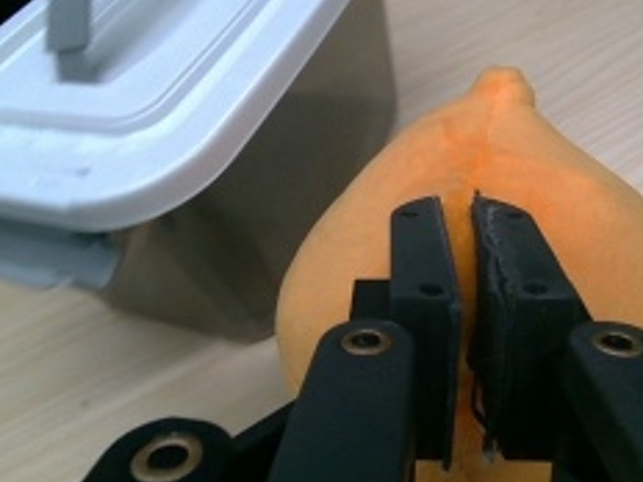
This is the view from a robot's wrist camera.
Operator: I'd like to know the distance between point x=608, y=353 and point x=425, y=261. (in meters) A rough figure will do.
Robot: 0.03
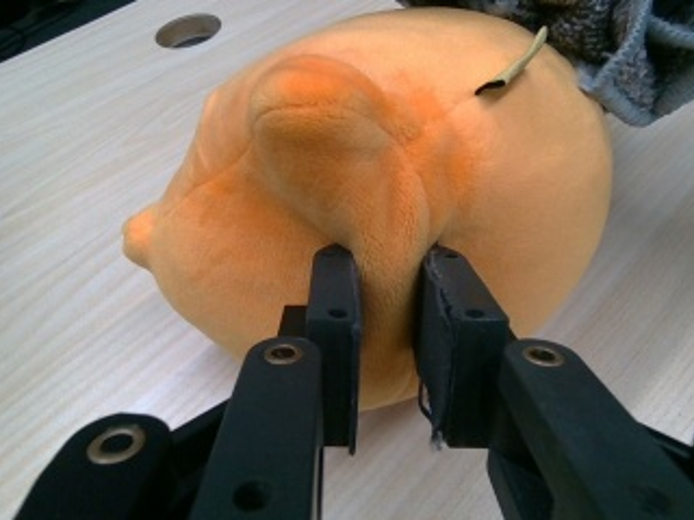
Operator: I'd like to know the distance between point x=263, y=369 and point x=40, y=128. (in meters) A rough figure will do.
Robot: 0.30
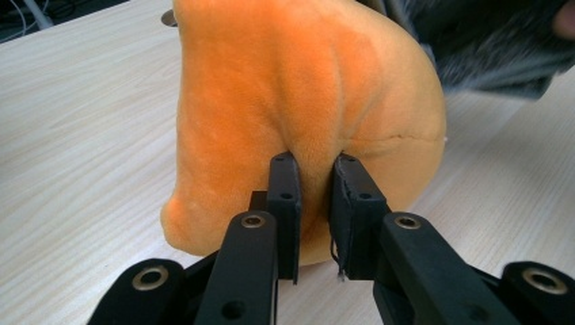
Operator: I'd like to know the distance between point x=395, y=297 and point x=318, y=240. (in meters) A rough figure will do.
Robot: 0.04
